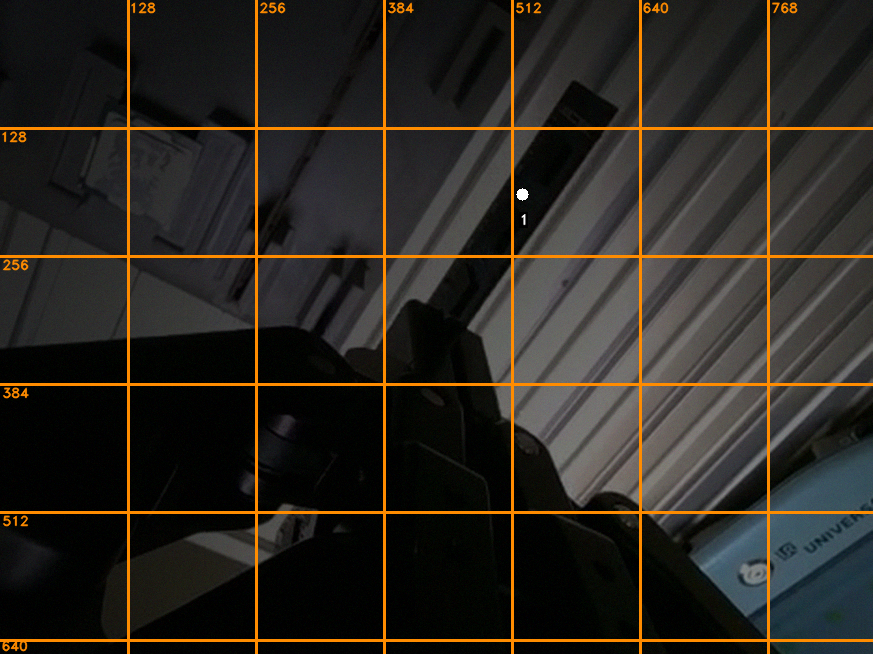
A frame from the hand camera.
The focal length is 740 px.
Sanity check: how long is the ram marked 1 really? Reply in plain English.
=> around 0.051 m
